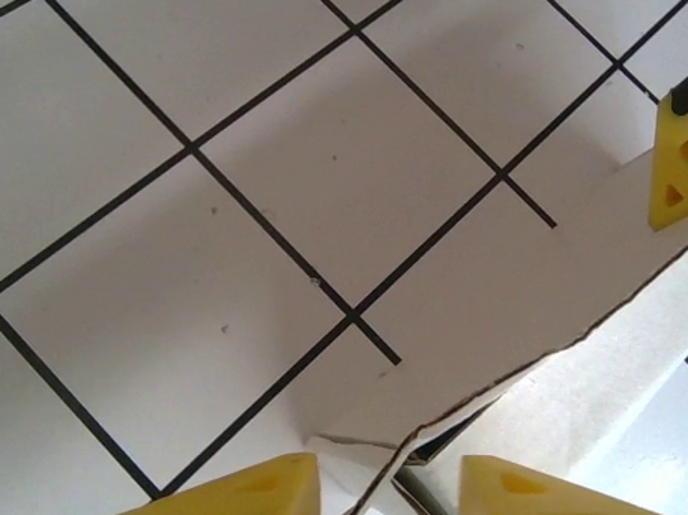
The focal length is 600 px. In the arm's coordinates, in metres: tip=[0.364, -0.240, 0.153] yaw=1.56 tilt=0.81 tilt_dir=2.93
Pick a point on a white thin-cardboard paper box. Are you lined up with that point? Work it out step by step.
White thin-cardboard paper box: pixel (628, 296)
Where the gripper would land if lowered vertically: (374, 481)
Error right in the image ≈ 0.047 m
Error up in the image ≈ 0.034 m
Image right, in the arm's axes = (cos(yaw), sin(yaw)) = (cos(1.56), sin(1.56)) = (0.011, 1.000)
Image up, in the arm's axes = (-sin(yaw), cos(yaw)) = (-1.000, 0.011)
Move = error right × image right + error up × image up = 0.047 × (0.011, 1.000) + 0.034 × (-1.000, 0.011) = (-0.033, 0.047) m
New position = tip + move = (0.364, -0.240) + (-0.033, 0.047) = (0.331, -0.193) m
Length of the move = √((-0.033)² + 0.047²) = 0.057 m
Lined up (within 0.02 m)? 0.057 ≥ 0.02, so no
